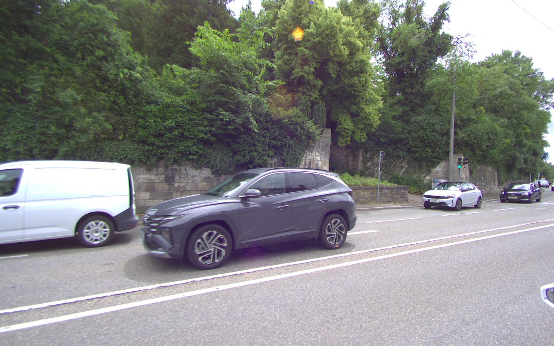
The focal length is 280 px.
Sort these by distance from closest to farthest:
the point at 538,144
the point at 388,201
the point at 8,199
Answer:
the point at 8,199 < the point at 388,201 < the point at 538,144

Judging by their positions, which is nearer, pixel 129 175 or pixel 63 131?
pixel 129 175

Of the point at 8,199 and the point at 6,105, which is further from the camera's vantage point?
the point at 6,105

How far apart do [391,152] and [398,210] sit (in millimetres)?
11867

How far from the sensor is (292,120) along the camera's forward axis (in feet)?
42.0

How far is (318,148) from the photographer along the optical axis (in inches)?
589

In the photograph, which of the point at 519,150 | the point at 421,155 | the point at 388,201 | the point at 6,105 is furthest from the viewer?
the point at 519,150

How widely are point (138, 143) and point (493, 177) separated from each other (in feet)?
110

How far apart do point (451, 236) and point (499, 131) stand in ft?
78.6

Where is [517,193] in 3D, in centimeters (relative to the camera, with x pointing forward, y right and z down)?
(2057, 1725, 124)

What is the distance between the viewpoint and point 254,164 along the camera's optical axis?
481 inches

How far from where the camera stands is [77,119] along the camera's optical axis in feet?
30.5

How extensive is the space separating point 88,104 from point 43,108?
51.4 inches

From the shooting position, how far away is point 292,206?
18.0 ft

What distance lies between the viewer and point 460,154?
23982 mm

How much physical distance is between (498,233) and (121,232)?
9842 millimetres

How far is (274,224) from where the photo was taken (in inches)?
203

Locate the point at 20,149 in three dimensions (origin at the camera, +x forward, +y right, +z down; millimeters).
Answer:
(8607, -7846, -736)

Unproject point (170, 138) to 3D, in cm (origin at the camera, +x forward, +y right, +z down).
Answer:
(1057, -404, -131)

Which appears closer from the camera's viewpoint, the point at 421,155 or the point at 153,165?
the point at 153,165

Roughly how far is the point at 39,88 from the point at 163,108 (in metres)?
3.52

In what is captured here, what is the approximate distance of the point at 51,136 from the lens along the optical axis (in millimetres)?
8854

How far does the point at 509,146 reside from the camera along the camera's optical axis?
3043 cm
